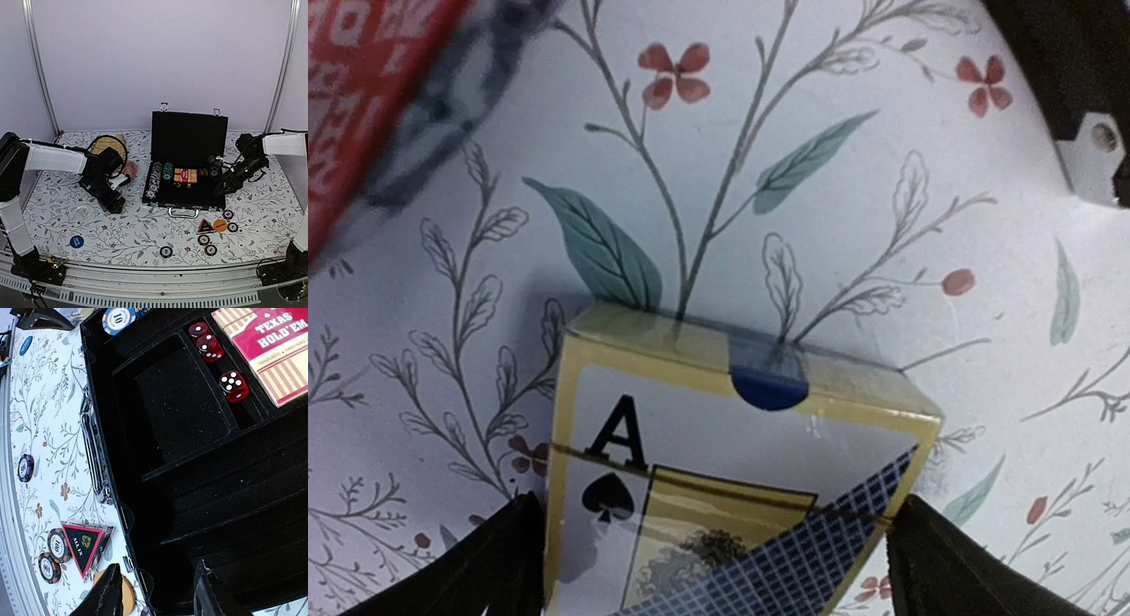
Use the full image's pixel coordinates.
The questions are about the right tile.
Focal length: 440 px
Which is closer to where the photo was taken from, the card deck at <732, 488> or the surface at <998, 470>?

I'd say the card deck at <732, 488>.

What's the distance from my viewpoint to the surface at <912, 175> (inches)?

Approximately 3.0 in.

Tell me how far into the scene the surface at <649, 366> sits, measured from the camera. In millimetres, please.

I'd say 66 mm.

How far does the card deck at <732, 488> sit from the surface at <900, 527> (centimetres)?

roughly 4.5 cm

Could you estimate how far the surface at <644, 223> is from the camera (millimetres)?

78 mm, roughly.

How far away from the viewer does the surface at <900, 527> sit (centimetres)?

I'd estimate 8.4 cm.

